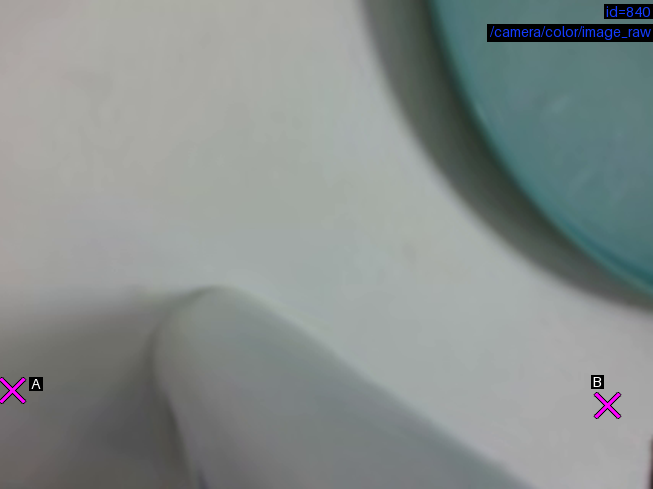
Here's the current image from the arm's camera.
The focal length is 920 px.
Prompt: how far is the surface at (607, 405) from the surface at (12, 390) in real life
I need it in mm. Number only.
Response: 157

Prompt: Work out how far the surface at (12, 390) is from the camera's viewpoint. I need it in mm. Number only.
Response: 210

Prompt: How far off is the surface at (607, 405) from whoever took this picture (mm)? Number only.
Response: 258

